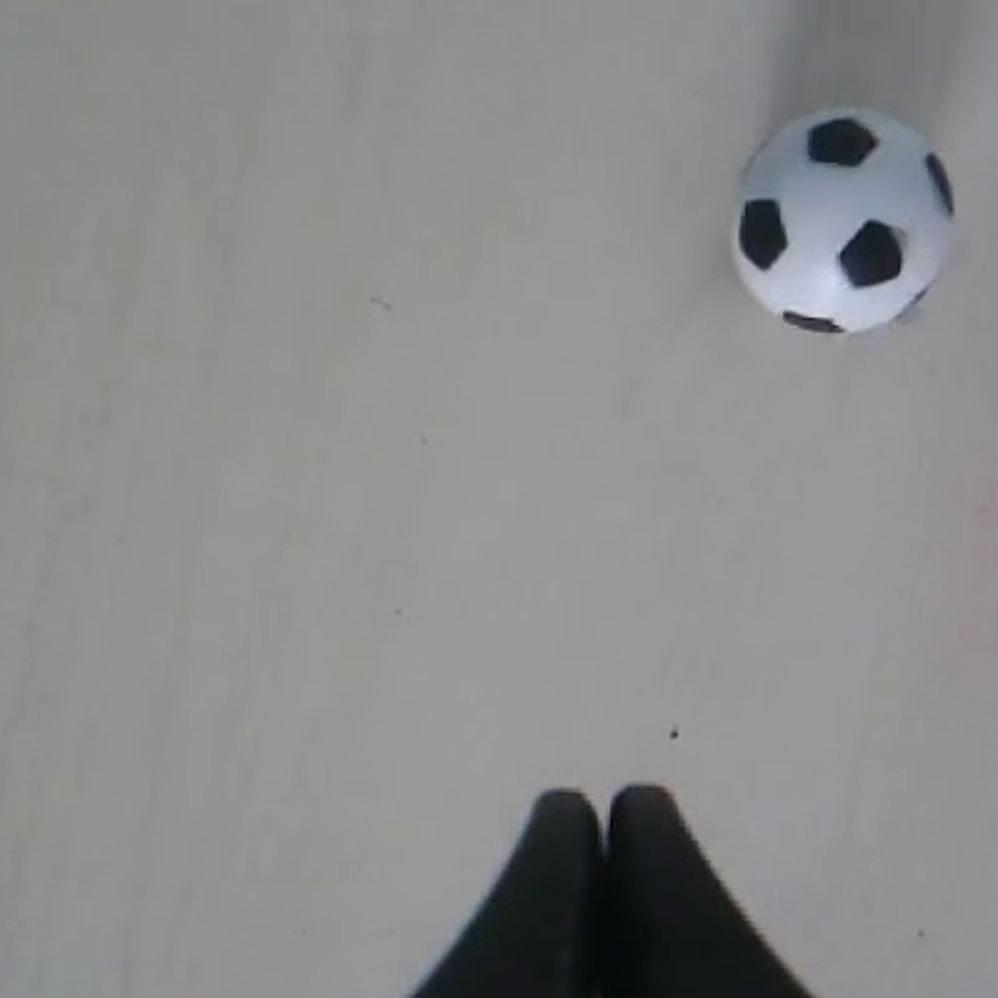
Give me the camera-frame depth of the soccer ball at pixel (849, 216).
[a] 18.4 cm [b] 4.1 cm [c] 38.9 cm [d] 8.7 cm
a
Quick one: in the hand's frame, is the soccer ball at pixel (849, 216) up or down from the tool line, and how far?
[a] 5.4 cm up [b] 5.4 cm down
a
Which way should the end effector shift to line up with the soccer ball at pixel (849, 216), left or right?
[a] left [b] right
b
